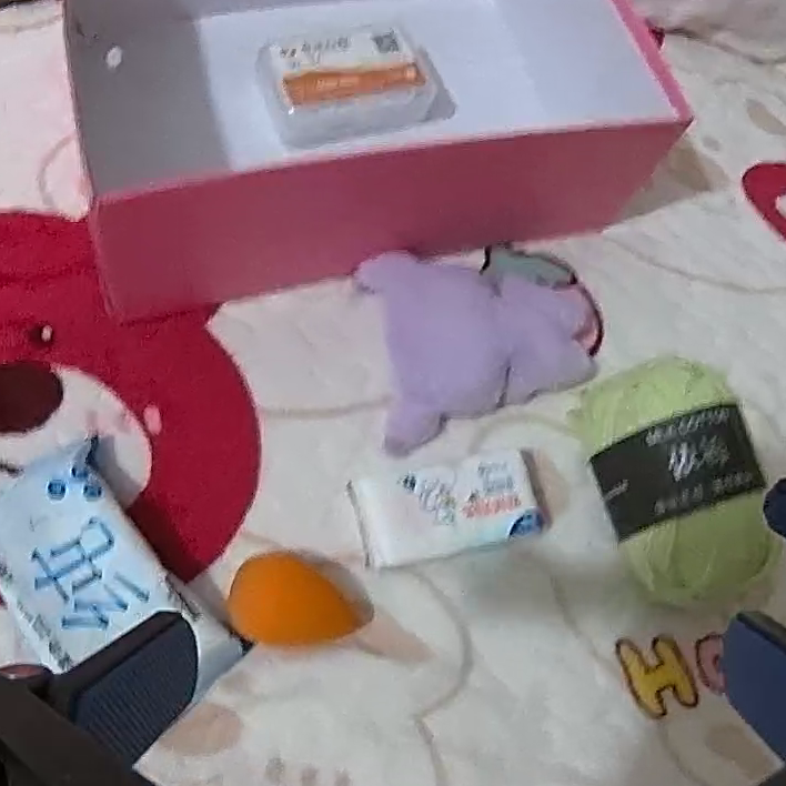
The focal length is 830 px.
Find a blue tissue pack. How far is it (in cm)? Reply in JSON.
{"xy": [77, 565], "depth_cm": 31.1}
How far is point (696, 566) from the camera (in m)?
0.346
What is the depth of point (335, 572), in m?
0.362
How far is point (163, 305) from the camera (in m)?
0.377
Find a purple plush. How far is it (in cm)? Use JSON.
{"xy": [477, 348], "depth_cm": 38.7}
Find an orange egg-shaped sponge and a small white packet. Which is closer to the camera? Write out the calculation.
Orange egg-shaped sponge: pixel (289, 600), depth ≈ 32.6 cm
Small white packet: pixel (452, 505), depth ≈ 36.9 cm
Compare the depths: 32.6 < 36.9
Closer: orange egg-shaped sponge
